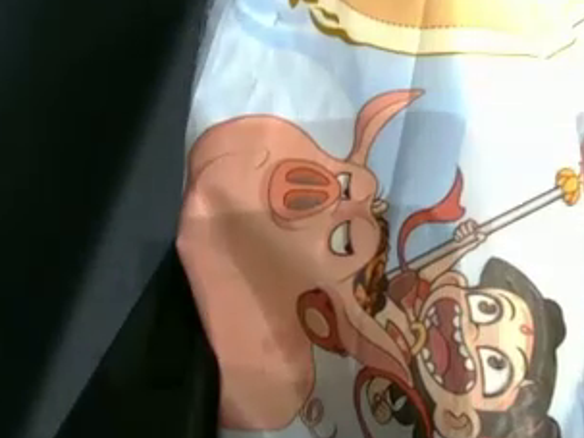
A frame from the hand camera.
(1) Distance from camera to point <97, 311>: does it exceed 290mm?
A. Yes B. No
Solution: B
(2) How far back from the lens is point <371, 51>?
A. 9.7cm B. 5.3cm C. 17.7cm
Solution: A
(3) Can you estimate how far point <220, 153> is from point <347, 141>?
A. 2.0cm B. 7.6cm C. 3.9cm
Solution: A
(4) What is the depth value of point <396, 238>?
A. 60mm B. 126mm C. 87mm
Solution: C
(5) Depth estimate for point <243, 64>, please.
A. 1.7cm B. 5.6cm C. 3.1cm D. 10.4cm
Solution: D
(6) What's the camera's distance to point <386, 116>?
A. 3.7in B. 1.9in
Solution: A
